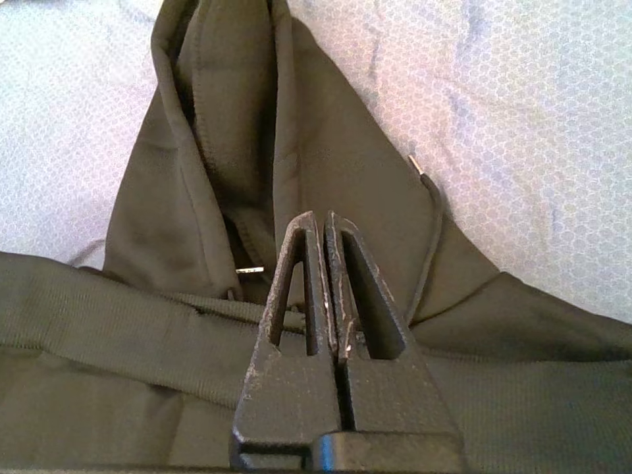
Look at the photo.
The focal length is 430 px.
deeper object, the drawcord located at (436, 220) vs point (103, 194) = Point (103, 194)
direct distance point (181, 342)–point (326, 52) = 9.8 inches
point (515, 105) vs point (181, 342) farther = Point (515, 105)
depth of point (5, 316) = 9.9 inches
